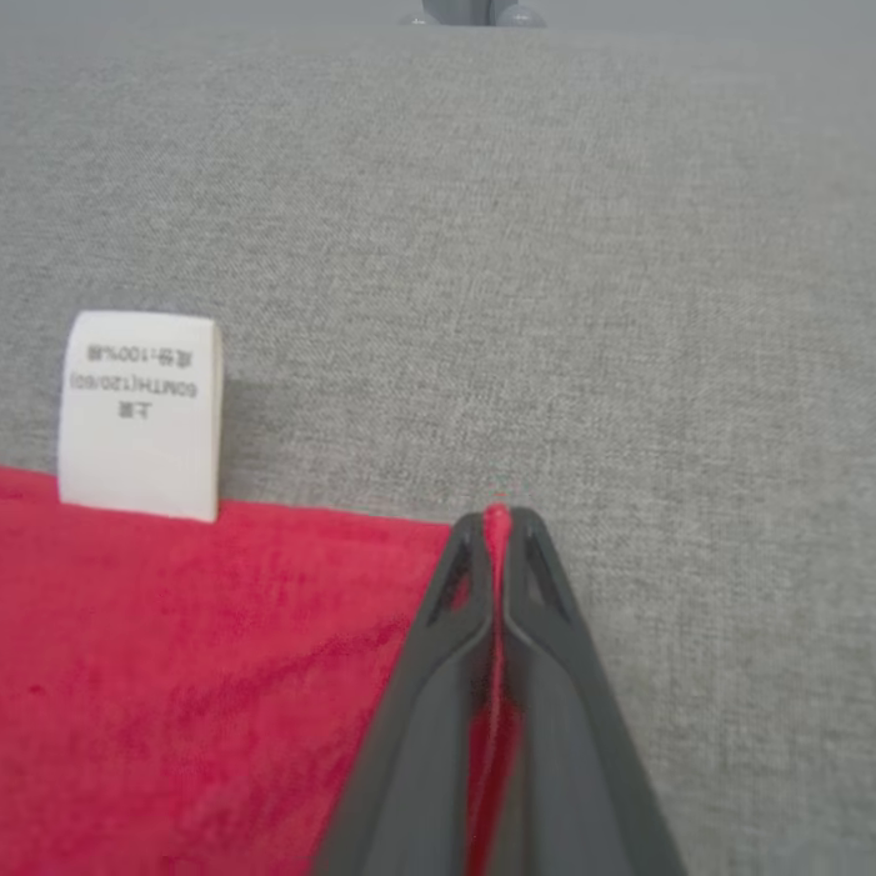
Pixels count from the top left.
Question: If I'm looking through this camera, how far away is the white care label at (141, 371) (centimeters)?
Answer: Maybe 9.4 cm.

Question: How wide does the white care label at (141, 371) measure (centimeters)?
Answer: I'd estimate 2.5 cm.

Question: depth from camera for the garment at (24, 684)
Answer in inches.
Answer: It's about 3.3 in away.

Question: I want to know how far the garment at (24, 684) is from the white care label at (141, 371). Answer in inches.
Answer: Looks like 1.9 in.

